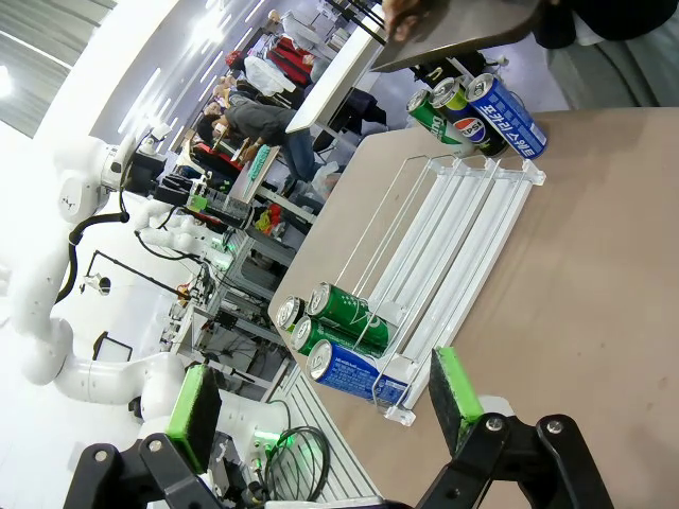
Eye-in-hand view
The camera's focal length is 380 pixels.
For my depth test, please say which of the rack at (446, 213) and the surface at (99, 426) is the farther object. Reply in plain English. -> Given the rack at (446, 213) and the surface at (99, 426), the farther one from the lens is the surface at (99, 426).
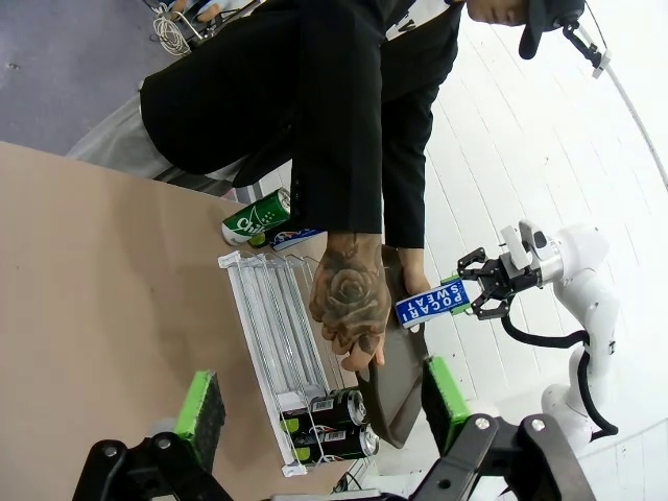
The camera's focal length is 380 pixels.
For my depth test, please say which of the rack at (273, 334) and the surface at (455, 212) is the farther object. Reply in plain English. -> Given the rack at (273, 334) and the surface at (455, 212), the farther one from the lens is the surface at (455, 212).
